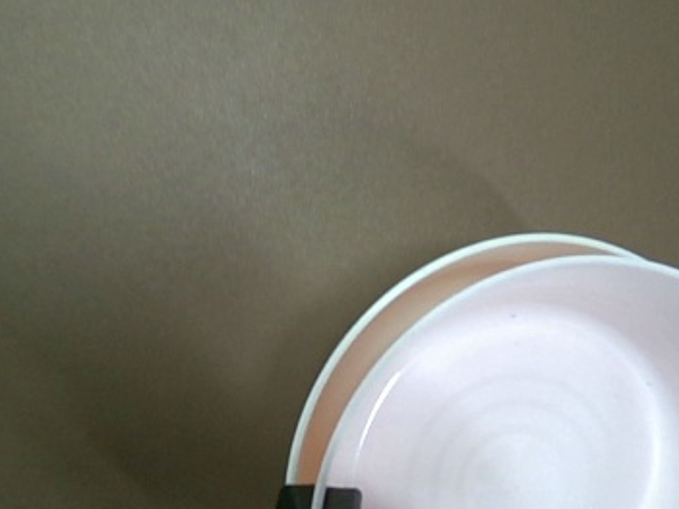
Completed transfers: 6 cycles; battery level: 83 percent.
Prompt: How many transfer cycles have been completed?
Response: 6 cycles

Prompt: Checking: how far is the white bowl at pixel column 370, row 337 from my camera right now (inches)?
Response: 7.5

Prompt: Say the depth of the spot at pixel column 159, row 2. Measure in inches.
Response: 7.4

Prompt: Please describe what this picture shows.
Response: The picture shows two overlapping pale bowls at the lower right, on a plain brownish surface, with small black parts visible at the bottom edge.

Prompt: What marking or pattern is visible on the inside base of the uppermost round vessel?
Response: Faint concentric rings are visible on its inside base.

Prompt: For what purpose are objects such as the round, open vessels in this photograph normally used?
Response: Holding or serving food

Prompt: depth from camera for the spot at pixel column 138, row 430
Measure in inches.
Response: 7.6

